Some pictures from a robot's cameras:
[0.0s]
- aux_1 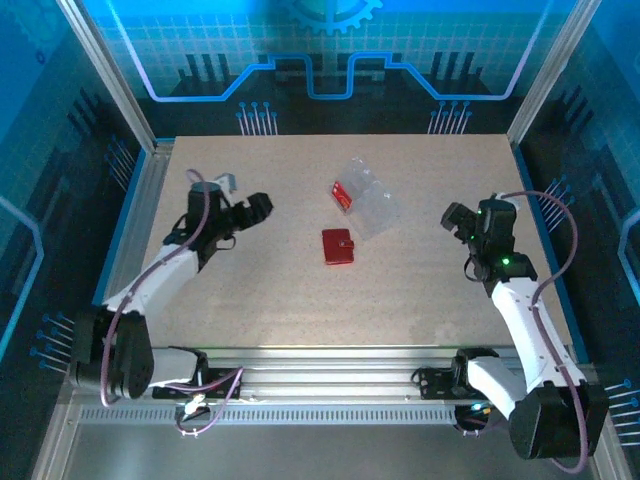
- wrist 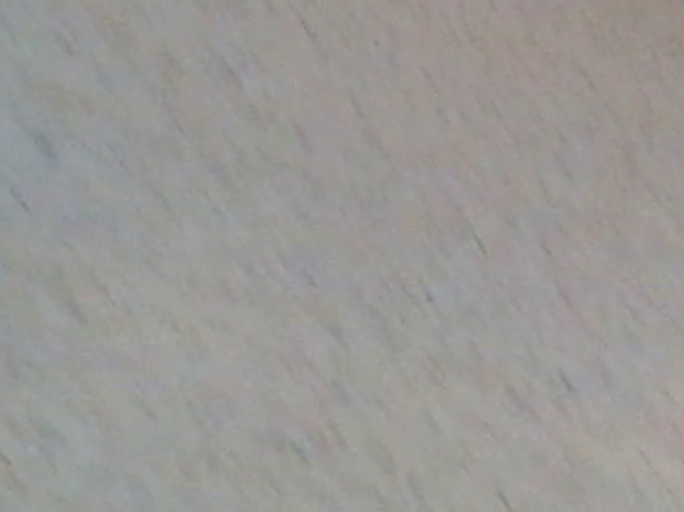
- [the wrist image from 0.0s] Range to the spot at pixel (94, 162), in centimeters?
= 32.6
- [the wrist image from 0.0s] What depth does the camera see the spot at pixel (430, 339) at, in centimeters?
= 35.9
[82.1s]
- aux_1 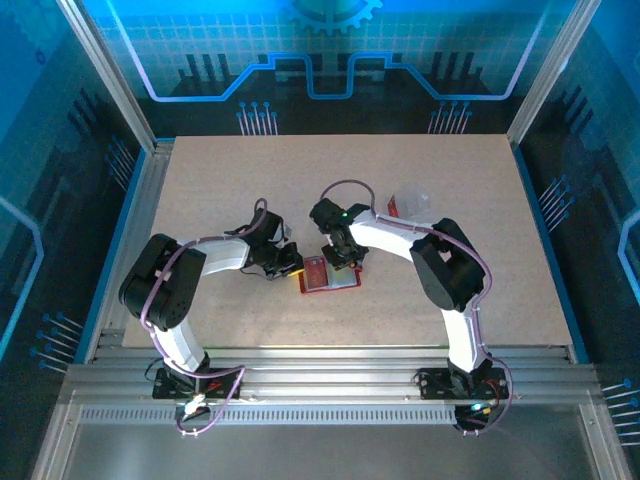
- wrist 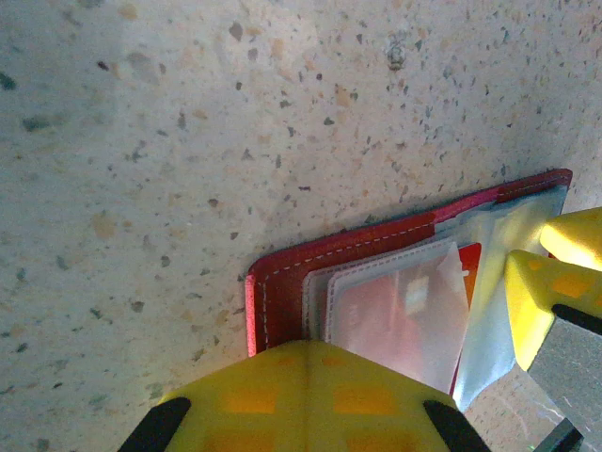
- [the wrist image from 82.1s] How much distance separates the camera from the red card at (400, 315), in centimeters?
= 10.1
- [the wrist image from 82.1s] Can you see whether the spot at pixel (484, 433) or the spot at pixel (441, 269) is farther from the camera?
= spot at pixel (484, 433)
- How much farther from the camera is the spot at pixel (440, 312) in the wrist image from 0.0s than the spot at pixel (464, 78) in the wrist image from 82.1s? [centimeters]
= 26.5
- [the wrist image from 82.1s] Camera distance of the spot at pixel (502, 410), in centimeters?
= 23.1
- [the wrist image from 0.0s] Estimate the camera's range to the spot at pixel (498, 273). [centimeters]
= 38.7
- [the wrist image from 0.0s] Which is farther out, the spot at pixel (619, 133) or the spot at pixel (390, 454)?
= spot at pixel (619, 133)
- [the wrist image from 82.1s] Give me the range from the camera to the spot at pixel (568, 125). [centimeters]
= 15.3
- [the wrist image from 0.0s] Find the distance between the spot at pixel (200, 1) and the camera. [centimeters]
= 37.5
